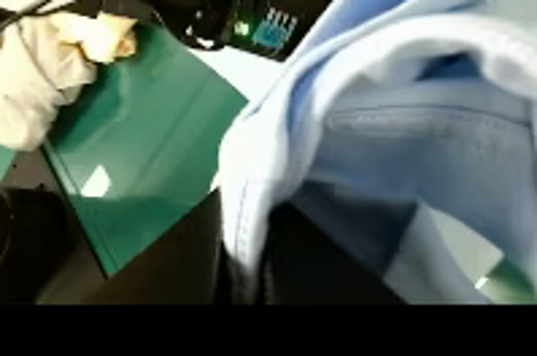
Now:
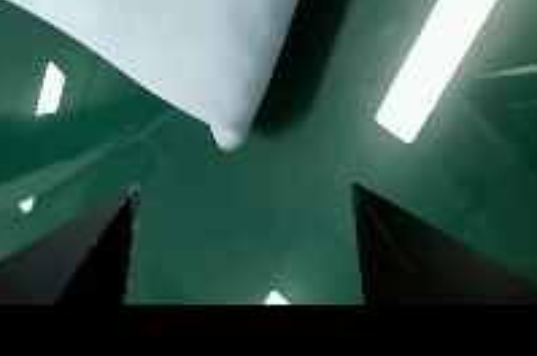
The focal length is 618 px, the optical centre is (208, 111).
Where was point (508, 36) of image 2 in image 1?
out of view
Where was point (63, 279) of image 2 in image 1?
on the gripper
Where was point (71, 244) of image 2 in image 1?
on the gripper
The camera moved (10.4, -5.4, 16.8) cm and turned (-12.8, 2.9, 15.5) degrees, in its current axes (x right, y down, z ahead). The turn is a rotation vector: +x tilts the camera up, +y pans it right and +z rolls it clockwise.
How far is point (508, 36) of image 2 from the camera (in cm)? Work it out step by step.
Same point in image 1: out of view, so can't triangulate
Depth ≈ 20.1 cm
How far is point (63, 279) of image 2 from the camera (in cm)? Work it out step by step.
Same point in image 1: it moves with the camera, so can't triangulate
Depth ≈ 11.8 cm
